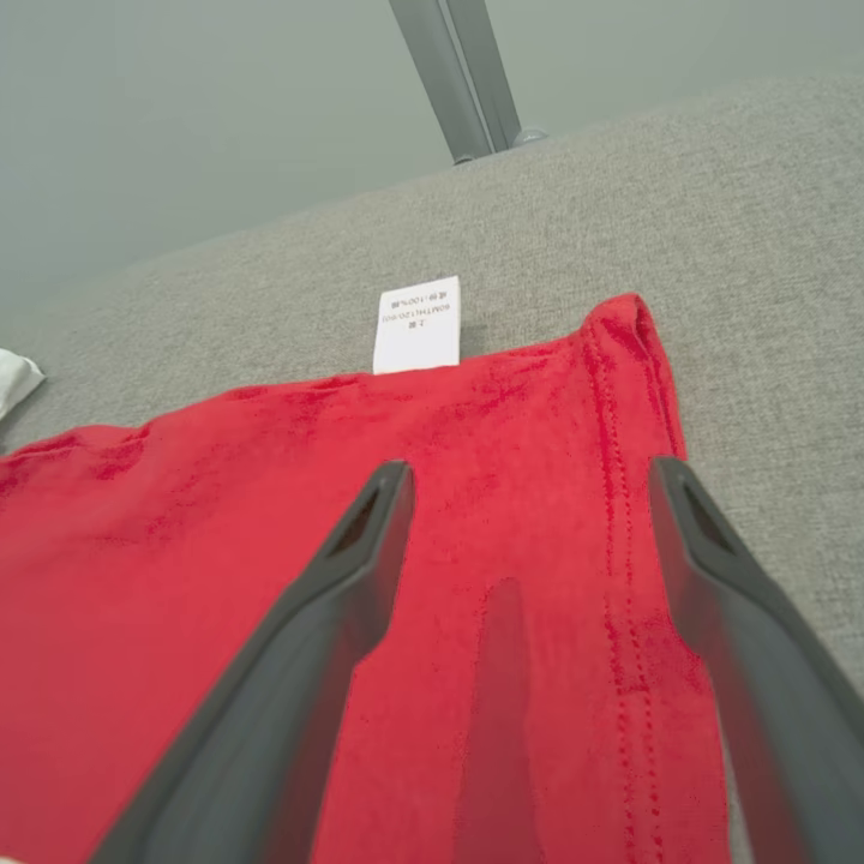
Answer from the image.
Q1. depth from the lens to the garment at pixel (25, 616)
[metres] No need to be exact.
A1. 0.17 metres

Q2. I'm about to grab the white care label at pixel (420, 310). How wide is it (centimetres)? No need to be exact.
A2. 3 centimetres

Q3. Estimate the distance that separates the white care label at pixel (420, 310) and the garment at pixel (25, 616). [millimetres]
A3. 149 millimetres

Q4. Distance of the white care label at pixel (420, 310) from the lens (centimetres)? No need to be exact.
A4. 18 centimetres

